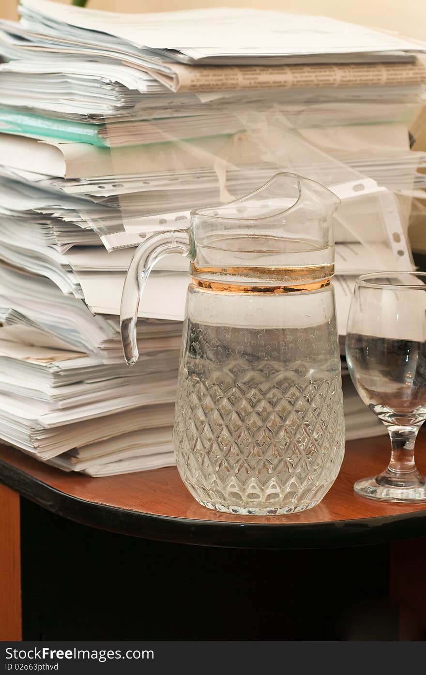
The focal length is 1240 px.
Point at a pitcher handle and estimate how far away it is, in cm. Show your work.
Location: (140, 278)
Edge pixels: (127, 363), (166, 232)
Apparent span = sqrt((166 - 127)**2 + (363 - 232)**2) = 137 px
True span ~ 9.8 cm
Distance from the camera = focal length * true span / apparent span = 1240 * 9.8 / 137 = 88.7 cm
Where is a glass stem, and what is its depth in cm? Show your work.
Location: (402, 450)
Edge pixels: (400, 475), (404, 427)
Apparent span = sqrt((404 - 400)**2 + (475 - 427)**2) = 48 px
True span ~ 3.7 cm
Distance from the camera = focal length * true span / apparent span = 1240 * 3.7 / 48 = 95.6 cm
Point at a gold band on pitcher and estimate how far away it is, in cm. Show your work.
Location: (257, 289)
Edge pixels: (191, 282), (328, 285)
Apparent span = sqrt((328 - 191)**2 + (285 - 282)**2) = 137 px
True span ~ 9.6 cm
Distance from the camera = focal length * true span / apparent span = 1240 * 9.6 / 137 = 86.9 cm
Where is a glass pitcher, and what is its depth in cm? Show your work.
Location: (253, 348)
Edge pixels: (251, 194), (258, 513)
Apparent span = sqrt((258 - 251)**2 + (513 - 194)**2) = 319 px
True span ~ 22.5 cm
Distance from the camera = focal length * true span / apparent span = 1240 * 22.5 / 319 = 87.5 cm
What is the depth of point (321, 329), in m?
0.880
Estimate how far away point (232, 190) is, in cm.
102.5
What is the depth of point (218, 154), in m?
1.020
